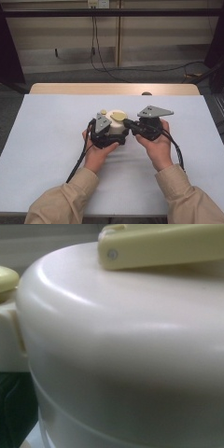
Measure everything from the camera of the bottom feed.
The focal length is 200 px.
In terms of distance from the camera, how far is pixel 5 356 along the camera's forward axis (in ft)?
0.21

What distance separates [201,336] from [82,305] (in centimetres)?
2.7

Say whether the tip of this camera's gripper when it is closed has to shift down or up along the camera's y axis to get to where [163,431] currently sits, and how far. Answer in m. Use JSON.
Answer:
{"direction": "down", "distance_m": 0.017}

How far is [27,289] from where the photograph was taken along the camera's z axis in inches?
2.16

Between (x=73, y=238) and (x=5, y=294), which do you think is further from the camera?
(x=73, y=238)

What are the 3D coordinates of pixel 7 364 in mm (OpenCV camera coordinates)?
(-34, 9, 67)

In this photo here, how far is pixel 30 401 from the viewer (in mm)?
72

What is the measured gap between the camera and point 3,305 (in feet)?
0.20

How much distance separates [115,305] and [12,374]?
0.04 metres

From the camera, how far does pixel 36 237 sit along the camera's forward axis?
1.24 metres

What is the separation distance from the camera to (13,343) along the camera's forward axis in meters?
0.06

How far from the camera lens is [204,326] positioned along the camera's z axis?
42 mm

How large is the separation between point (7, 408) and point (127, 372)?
0.04 metres

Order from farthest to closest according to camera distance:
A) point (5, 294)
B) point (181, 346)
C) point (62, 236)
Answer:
point (62, 236) > point (5, 294) > point (181, 346)

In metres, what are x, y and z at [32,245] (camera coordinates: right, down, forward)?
(-0.482, -0.546, 1.245)

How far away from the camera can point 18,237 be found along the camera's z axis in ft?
3.89

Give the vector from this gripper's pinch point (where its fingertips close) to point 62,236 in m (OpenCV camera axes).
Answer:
(-0.331, -0.646, 1.200)

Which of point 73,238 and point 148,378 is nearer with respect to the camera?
point 148,378

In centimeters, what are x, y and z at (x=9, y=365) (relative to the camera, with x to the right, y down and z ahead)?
(-3.3, 0.9, 6.7)

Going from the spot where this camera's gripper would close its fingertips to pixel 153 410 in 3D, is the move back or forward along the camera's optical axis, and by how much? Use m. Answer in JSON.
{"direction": "back", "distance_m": 0.066}

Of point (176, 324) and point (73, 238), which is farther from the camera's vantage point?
point (73, 238)

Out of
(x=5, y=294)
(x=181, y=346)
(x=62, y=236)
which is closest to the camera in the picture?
(x=181, y=346)

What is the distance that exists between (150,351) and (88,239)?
1531mm

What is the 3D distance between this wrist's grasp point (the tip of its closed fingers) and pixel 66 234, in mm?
1411

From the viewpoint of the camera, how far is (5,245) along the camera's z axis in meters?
1.17

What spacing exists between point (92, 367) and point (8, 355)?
0.03m

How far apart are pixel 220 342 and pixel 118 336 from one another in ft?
0.07
